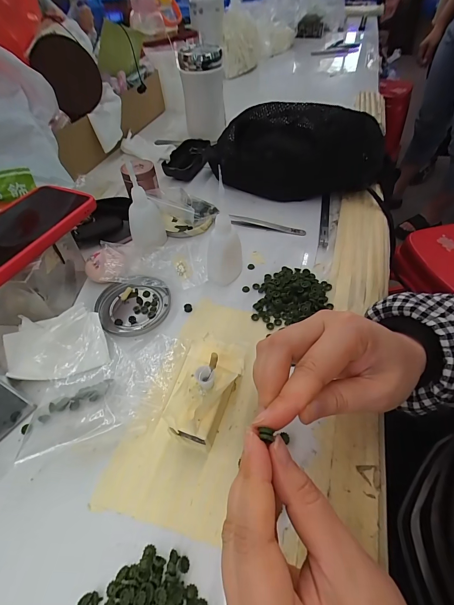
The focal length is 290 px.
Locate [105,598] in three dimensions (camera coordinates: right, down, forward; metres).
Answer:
(-0.075, 0.181, 0.179)

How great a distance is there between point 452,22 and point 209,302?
1628 mm

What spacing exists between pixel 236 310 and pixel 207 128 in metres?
0.477

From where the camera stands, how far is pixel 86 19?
106.2 centimetres

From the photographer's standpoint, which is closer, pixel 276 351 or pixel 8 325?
pixel 276 351

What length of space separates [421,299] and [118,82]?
620mm

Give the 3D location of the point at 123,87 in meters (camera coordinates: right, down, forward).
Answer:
(-0.195, -0.405, 0.552)

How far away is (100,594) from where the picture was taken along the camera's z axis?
0.593 feet

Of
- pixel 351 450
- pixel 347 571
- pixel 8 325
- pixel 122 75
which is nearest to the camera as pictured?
pixel 347 571

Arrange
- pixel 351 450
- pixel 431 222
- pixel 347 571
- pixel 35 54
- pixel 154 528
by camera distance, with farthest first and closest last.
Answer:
pixel 431 222
pixel 35 54
pixel 351 450
pixel 154 528
pixel 347 571

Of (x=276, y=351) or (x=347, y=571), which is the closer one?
(x=347, y=571)

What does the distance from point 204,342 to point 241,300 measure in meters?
0.086

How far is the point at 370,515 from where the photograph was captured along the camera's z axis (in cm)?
20.0

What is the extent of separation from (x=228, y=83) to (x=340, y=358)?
1.022 m

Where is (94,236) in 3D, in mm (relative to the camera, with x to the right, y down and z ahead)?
(-179, -90, 396)

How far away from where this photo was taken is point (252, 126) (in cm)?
40.8

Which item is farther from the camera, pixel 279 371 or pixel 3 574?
pixel 3 574

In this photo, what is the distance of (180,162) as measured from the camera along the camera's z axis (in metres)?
0.494

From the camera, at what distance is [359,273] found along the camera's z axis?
0.330 metres

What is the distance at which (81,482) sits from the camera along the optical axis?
8.62 inches

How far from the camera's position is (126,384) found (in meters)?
0.261

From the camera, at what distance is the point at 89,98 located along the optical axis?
1.542ft

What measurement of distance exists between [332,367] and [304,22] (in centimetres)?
145.3
